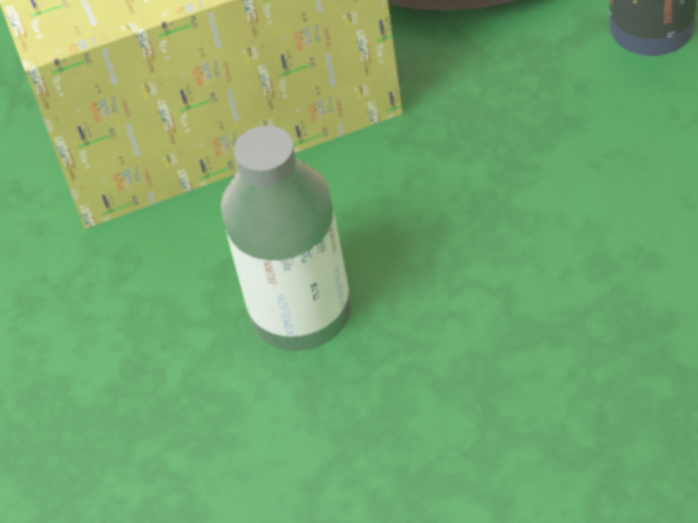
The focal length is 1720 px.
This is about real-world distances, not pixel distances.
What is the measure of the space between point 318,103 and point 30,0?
0.180 m

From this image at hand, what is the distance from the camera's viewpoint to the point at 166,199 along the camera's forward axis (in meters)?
1.044

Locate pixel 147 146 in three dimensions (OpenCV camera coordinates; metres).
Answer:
(-0.117, -0.067, 1.004)

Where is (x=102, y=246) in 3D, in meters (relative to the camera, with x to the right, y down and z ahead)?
(-0.146, -0.009, 1.027)

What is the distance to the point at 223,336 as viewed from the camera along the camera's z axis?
3.206 feet

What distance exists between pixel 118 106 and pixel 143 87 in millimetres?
18

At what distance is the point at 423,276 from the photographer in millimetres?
987

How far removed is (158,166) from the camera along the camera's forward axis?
1020 millimetres

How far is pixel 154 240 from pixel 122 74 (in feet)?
0.378

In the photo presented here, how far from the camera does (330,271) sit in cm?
92.7

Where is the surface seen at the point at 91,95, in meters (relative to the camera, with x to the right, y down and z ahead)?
(-0.143, -0.092, 0.959)

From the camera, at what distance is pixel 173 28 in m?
0.944

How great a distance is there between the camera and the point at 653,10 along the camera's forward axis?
103.9 centimetres

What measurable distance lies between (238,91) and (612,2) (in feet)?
0.800

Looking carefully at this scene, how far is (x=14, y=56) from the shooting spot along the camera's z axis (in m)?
1.133

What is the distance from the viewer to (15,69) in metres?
1.126
